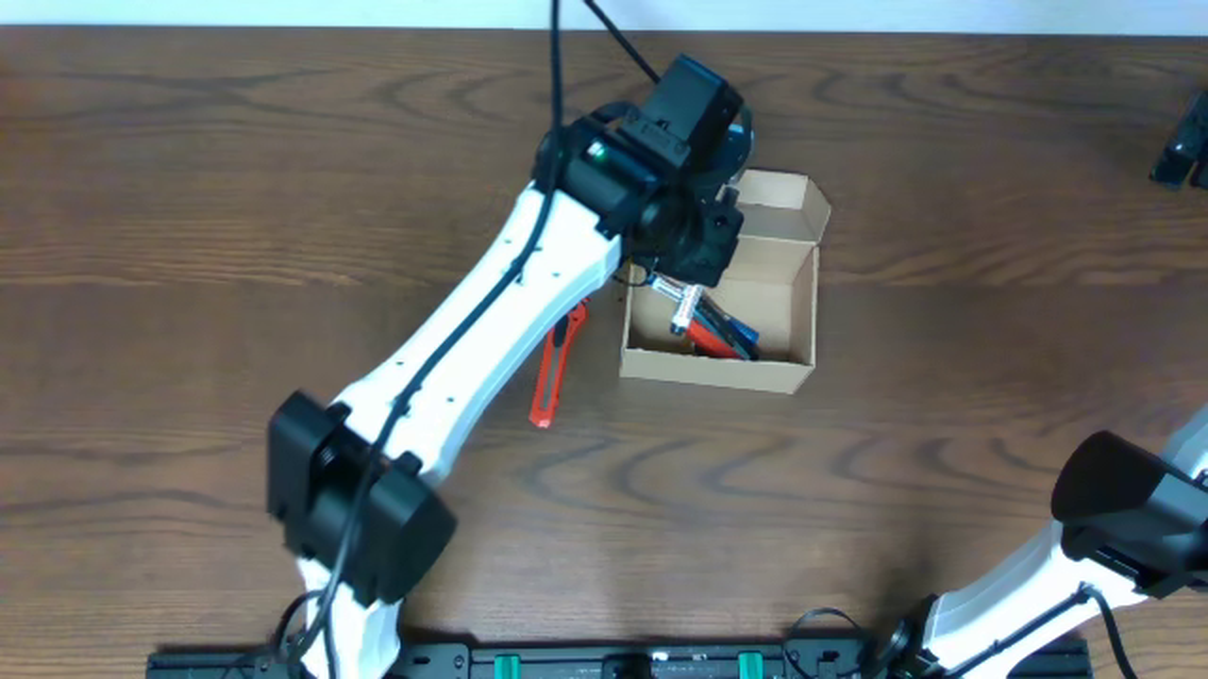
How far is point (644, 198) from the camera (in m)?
0.49
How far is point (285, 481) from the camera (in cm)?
47.0
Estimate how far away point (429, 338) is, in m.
0.46
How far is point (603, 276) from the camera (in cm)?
51.7
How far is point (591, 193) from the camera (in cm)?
49.6
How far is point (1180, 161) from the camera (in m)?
0.60
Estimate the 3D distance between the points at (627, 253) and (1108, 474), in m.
0.31
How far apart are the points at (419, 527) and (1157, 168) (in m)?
0.55
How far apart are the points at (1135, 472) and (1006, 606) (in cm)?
17.8
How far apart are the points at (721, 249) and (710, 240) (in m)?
0.01
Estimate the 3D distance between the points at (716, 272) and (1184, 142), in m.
0.33
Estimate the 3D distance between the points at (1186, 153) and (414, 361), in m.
0.54
